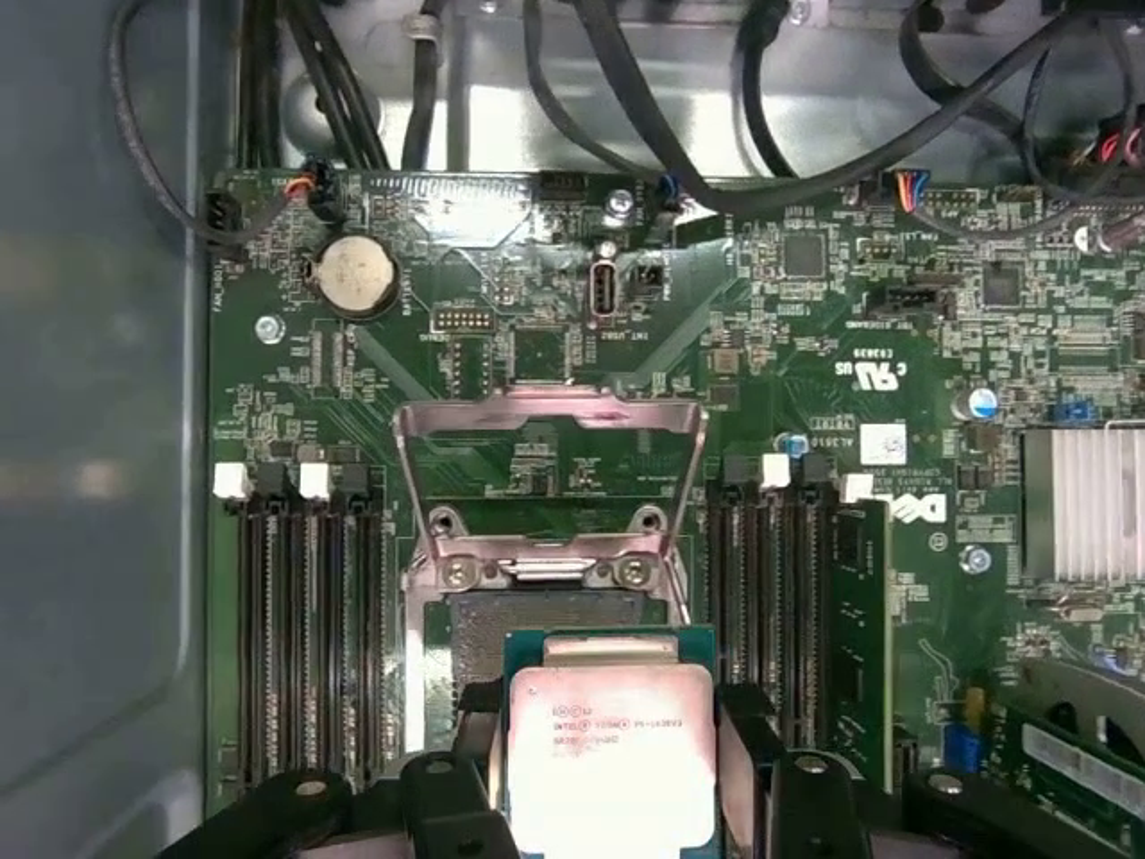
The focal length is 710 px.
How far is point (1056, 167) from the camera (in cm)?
20.0
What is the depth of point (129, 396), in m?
0.16
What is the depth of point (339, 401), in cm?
19.1
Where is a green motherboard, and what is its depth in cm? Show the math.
Pixel: (848, 340)
Opposite edges: (254, 490), (1022, 490)
Apparent size = 1022 - 254 = 768 px
Real size ~ 20.9 cm
Depth = focal length * real size / apparent size = 710 * 20.9 / 768 = 19.3 cm
